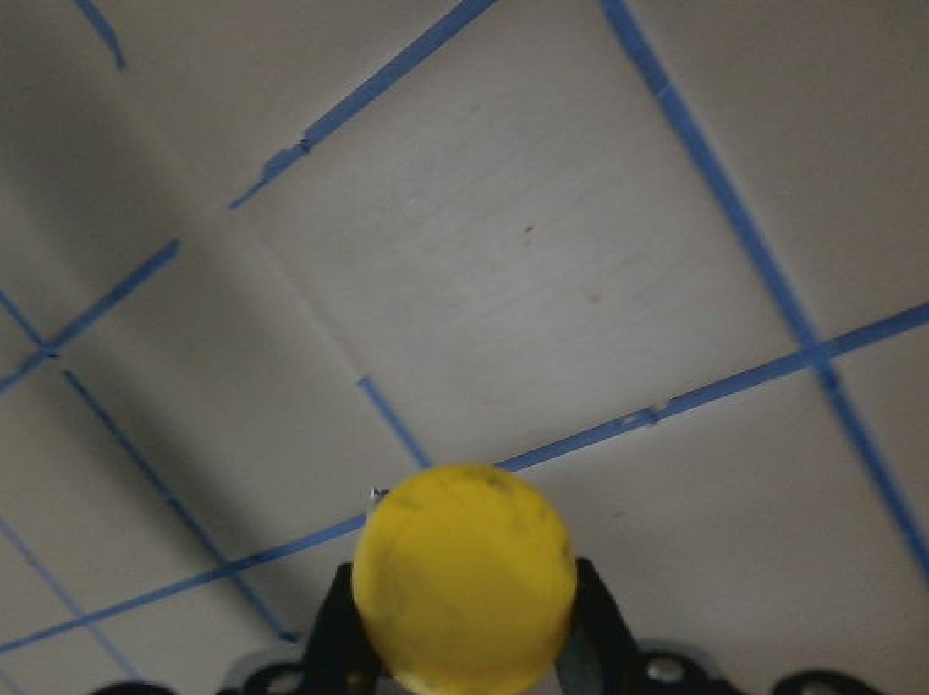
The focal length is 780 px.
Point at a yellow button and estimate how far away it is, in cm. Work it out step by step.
Location: (464, 565)
Edges: (352, 585), (576, 585)
Span in the image = 576 - 352 = 224 px
True span ≈ 3.9 cm
Depth = focal length × true span / span in the image = 780 × 3.9 / 224 = 13.6 cm
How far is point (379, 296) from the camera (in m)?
0.477
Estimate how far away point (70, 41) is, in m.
0.471
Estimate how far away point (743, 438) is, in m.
0.434
